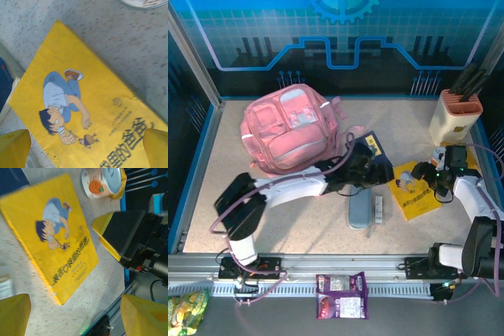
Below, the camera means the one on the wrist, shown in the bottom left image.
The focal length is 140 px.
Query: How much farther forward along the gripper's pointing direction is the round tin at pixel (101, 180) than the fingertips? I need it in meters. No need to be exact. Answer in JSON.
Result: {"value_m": 0.25}
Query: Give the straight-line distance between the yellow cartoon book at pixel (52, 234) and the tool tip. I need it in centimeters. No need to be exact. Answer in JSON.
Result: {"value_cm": 16}
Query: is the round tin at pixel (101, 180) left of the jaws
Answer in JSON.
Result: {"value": false}
